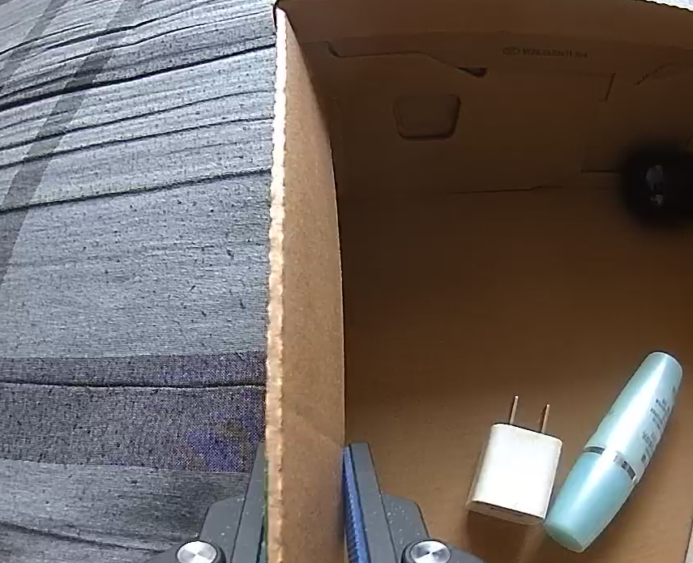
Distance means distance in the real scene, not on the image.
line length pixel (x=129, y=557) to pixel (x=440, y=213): 208 millimetres
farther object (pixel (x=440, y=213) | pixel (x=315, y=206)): Pixel (x=440, y=213)
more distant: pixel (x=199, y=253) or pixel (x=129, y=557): Pixel (x=199, y=253)
